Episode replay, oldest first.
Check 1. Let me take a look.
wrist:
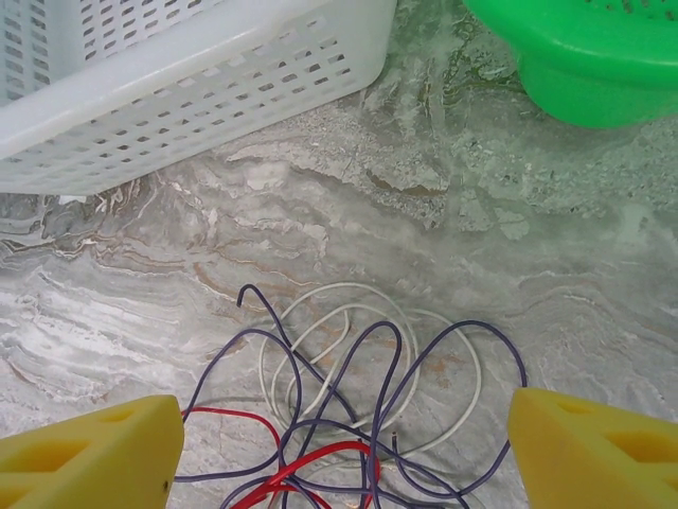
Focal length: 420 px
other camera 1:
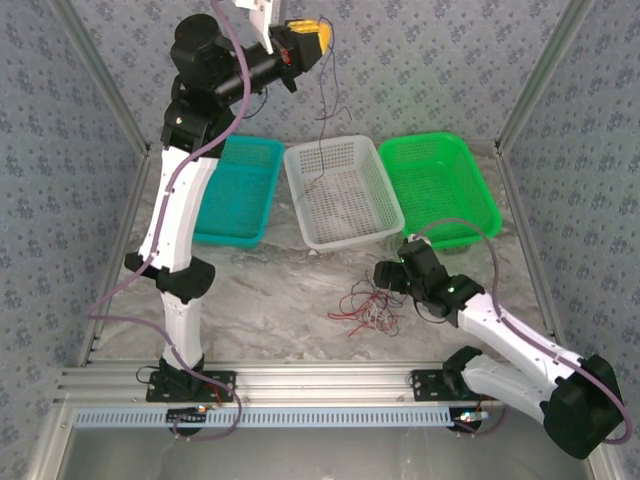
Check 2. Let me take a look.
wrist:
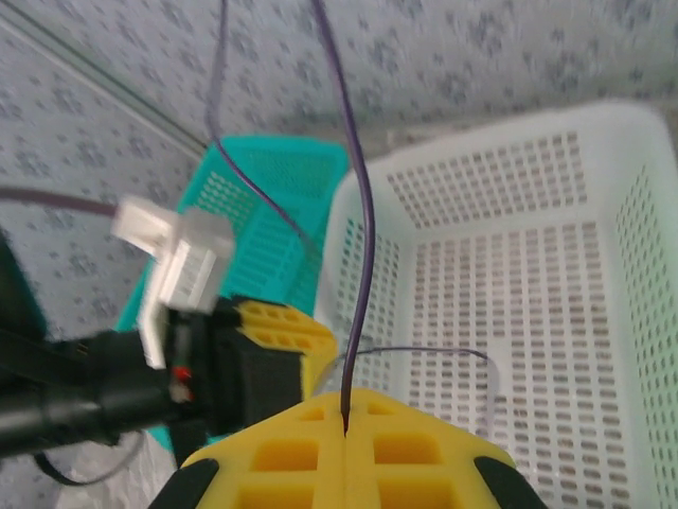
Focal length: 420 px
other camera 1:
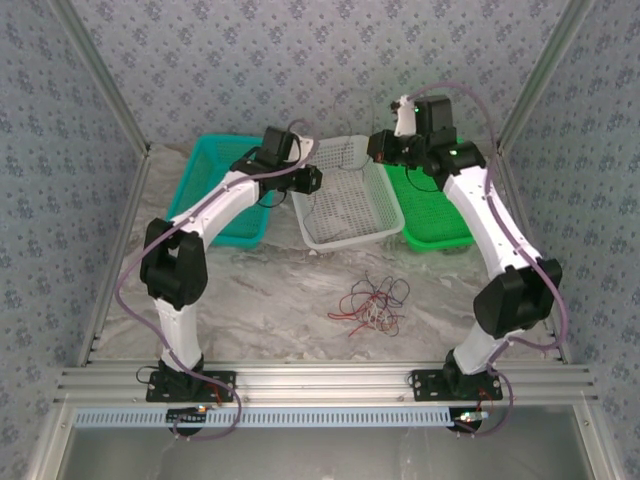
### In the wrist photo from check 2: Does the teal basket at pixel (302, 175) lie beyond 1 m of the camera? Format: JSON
{"estimate": false}

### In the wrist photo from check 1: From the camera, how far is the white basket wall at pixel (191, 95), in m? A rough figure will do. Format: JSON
{"estimate_m": 0.15}

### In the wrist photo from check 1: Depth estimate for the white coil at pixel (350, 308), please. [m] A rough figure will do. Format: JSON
{"estimate_m": 0.19}

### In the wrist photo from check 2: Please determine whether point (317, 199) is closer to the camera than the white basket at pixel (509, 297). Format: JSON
{"estimate": false}

